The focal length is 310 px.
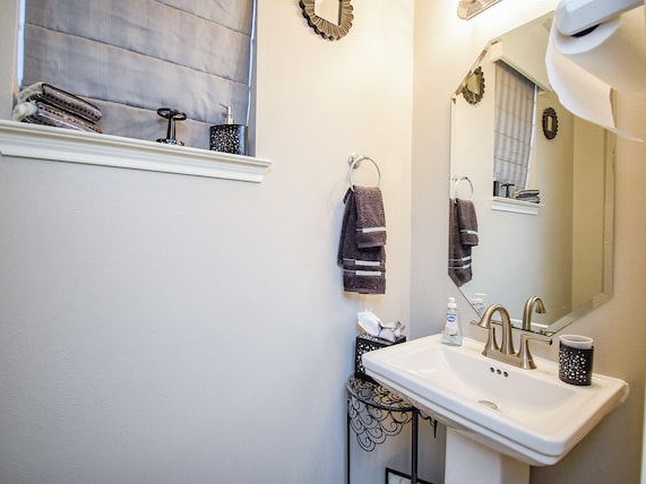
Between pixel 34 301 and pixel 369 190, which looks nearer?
pixel 34 301

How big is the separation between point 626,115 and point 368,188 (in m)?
0.80

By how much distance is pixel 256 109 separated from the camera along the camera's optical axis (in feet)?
3.65

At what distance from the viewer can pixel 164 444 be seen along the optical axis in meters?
0.97

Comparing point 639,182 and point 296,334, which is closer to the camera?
point 639,182

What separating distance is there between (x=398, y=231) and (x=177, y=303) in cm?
99

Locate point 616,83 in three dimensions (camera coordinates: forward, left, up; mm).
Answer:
(578, -561, 304)

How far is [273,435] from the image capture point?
1.15 m

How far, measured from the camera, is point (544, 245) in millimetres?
1033

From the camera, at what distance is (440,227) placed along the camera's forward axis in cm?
137

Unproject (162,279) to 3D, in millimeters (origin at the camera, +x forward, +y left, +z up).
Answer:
(964, 496, -118)

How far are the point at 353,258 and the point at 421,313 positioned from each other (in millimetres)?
476

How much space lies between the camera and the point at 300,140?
47.2 inches

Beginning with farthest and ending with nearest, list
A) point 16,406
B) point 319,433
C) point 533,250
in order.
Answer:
point 319,433
point 533,250
point 16,406

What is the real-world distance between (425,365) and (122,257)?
1065 mm

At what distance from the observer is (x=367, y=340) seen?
1262 millimetres

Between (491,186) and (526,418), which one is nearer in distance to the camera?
(526,418)

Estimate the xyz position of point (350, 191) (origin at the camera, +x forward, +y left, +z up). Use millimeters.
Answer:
(1297, -116, 212)

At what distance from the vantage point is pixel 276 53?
114cm

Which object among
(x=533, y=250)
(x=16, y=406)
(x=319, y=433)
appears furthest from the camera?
(x=319, y=433)

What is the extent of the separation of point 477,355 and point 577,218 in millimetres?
553

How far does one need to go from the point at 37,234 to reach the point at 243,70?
2.84 feet

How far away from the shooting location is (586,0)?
0.44m
